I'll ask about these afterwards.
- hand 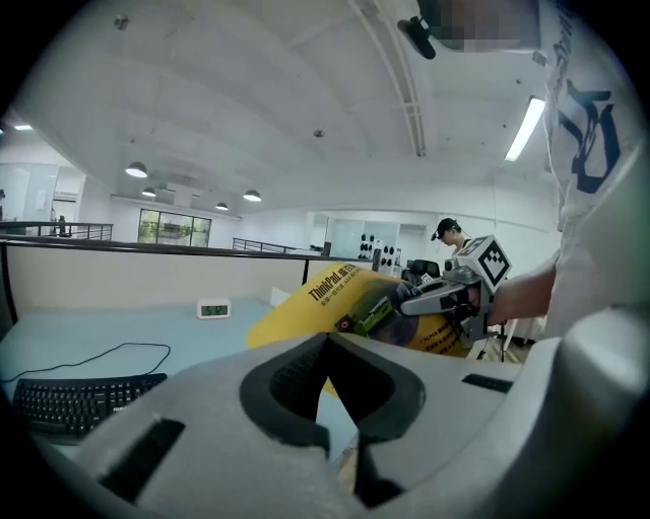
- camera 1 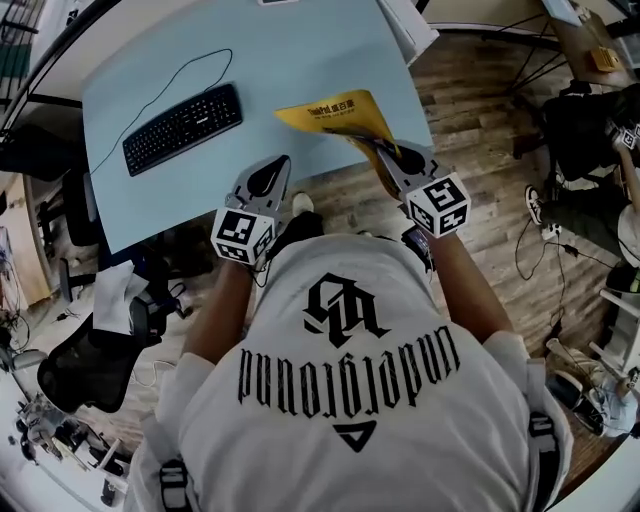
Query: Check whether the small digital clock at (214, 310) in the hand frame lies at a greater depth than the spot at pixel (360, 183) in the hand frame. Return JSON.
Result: {"estimate": false}
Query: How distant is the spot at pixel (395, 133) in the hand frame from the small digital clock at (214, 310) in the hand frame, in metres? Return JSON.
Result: {"estimate_m": 3.85}
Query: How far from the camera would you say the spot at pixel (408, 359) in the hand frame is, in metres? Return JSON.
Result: {"estimate_m": 0.06}
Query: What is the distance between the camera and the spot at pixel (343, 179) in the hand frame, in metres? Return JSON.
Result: {"estimate_m": 3.67}
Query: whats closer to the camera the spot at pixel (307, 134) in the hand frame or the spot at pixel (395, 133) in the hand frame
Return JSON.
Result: {"estimate": "spot at pixel (395, 133) in the hand frame"}
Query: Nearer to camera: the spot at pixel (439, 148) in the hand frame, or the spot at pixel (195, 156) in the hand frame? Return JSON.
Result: {"estimate": "spot at pixel (439, 148) in the hand frame"}
